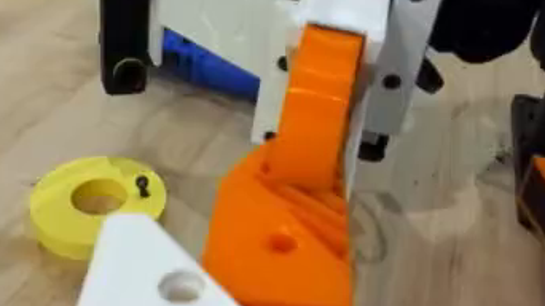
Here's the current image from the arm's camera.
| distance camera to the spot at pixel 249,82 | 0.518 meters. |
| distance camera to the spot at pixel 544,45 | 0.417 meters. |
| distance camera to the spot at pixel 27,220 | 0.384 meters. |
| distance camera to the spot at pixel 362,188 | 0.453 meters. |
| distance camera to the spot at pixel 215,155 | 0.467 meters. |
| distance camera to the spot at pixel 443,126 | 0.540 meters. |
